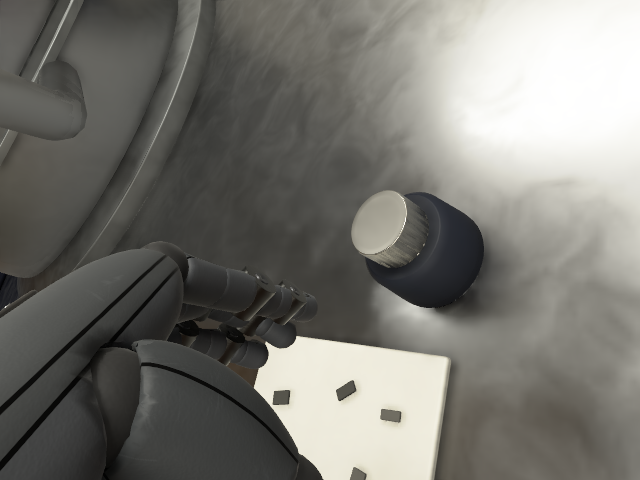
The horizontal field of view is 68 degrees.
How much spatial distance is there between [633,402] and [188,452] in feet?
0.91

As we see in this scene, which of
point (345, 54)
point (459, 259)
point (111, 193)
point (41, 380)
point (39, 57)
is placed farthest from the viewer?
point (111, 193)

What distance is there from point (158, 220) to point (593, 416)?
761mm

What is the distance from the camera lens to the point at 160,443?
0.234 feet

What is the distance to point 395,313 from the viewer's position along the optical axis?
15.79 inches

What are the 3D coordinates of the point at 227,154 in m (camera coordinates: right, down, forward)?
(-0.149, -0.138, 0.759)

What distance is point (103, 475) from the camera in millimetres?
72

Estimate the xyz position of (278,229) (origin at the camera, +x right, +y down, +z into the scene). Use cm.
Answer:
(-5.1, -1.3, 57.5)

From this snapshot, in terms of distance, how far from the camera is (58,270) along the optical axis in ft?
3.44

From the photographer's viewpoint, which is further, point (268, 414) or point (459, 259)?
point (459, 259)

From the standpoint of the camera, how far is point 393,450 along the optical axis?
1.136 feet

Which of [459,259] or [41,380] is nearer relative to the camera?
[41,380]

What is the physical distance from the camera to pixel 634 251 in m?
0.29

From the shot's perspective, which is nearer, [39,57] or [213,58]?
[39,57]

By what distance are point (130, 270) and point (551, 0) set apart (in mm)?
444

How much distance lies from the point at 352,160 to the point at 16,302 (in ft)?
1.50

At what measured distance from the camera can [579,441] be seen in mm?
273

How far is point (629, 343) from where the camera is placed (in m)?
0.27

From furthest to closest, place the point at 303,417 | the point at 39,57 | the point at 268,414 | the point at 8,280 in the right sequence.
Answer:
the point at 8,280, the point at 39,57, the point at 303,417, the point at 268,414

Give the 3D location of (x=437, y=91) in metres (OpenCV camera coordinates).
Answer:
(0.116, -0.147, 0.465)

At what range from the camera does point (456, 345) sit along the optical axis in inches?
13.78

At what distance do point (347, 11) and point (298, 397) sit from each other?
0.51m

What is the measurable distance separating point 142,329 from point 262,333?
0.315 ft
